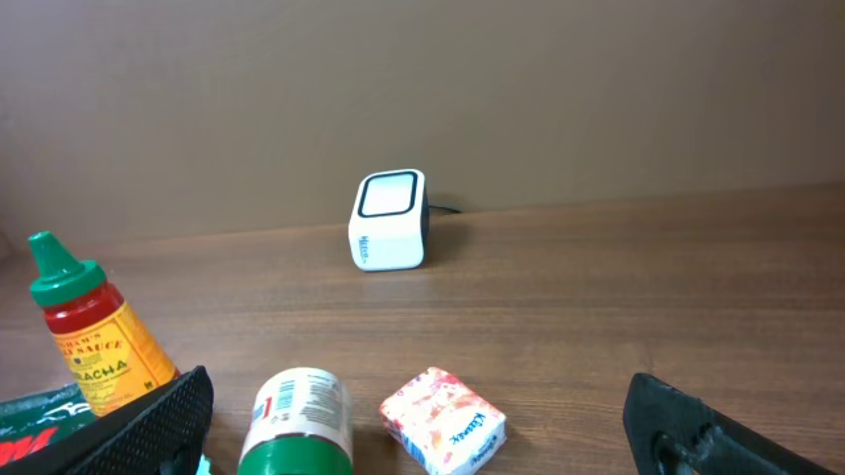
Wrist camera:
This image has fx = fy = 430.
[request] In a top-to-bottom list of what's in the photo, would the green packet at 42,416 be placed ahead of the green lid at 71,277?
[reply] no
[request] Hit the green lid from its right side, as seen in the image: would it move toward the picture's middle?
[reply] no
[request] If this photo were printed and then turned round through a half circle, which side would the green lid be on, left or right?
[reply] right
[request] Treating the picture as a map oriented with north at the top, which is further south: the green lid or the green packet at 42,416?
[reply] the green packet
